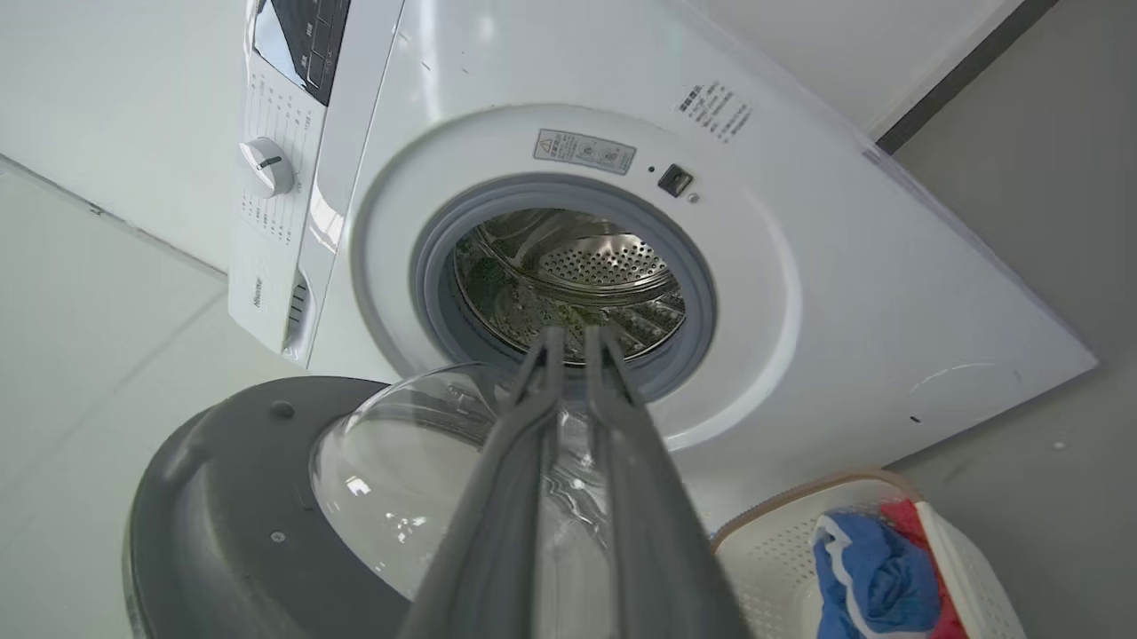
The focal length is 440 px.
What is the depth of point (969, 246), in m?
0.344
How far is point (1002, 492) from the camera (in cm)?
45.1
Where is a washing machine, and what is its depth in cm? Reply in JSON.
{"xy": [535, 162], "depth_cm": 37.9}
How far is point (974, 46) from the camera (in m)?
0.698
